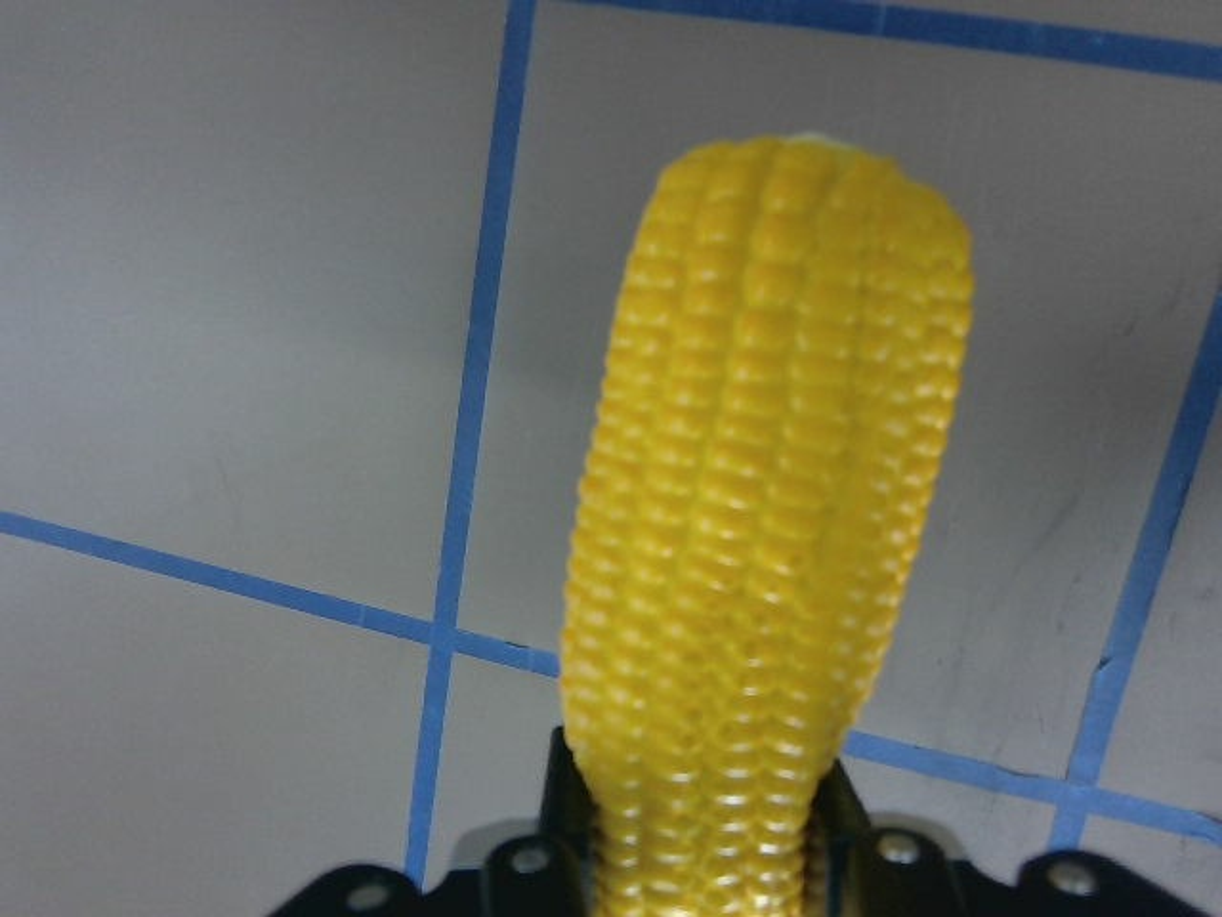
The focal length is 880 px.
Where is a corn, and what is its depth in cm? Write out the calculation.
Position in the image: (795, 314)
Endpoints: (580, 500), (907, 569)
Apparent size = sqrt((907 - 580)**2 + (569 - 500)**2) = 334 px
True size ~ 4.9 cm
Distance from the camera = focal length * true size / apparent size = 880 * 4.9 / 334 = 12.9 cm
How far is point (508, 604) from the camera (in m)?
0.339
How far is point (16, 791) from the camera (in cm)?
40.9
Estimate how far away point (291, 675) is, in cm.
36.6
